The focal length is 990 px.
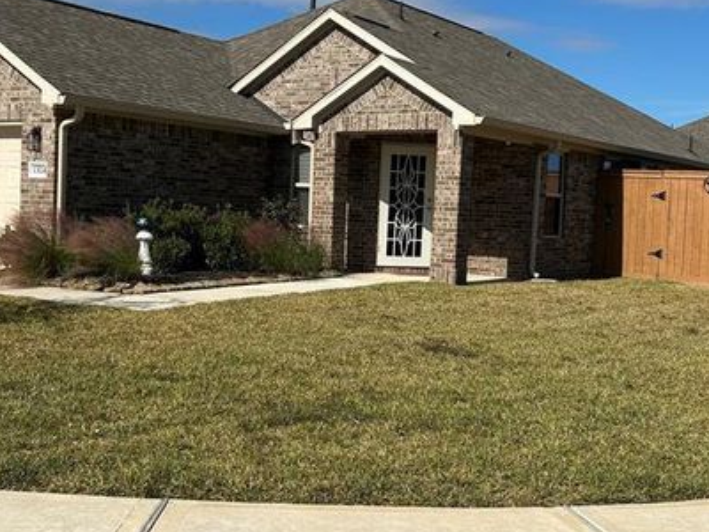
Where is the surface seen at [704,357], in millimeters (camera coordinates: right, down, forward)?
(3665, 955, 10633)

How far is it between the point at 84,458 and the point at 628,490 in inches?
121

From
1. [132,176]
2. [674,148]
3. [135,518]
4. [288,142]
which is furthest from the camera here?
[674,148]

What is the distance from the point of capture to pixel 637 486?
567cm

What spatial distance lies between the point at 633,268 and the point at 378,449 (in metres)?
15.3

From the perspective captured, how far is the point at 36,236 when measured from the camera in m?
14.6

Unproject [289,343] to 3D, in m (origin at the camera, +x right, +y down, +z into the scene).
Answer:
(-0.66, 0.78, 10.08)

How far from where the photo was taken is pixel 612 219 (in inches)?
824

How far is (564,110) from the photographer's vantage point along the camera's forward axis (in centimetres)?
2274

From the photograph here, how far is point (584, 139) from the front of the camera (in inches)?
793

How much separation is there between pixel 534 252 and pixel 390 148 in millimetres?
3478

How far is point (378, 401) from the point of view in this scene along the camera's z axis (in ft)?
24.8

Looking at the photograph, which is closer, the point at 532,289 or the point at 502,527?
the point at 502,527

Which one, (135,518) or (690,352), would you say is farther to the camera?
(690,352)

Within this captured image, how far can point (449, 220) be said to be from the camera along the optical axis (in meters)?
17.2

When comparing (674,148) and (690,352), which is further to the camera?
(674,148)

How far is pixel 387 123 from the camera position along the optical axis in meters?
17.8

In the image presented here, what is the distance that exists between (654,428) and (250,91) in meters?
15.1

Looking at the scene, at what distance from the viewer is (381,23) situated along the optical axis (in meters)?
21.1

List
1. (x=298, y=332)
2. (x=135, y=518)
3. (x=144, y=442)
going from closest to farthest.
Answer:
(x=135, y=518), (x=144, y=442), (x=298, y=332)

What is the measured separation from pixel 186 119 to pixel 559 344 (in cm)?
896

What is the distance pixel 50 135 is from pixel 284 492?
38.2ft

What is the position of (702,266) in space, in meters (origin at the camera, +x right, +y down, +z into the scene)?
(6.65, 0.01, 19.36)
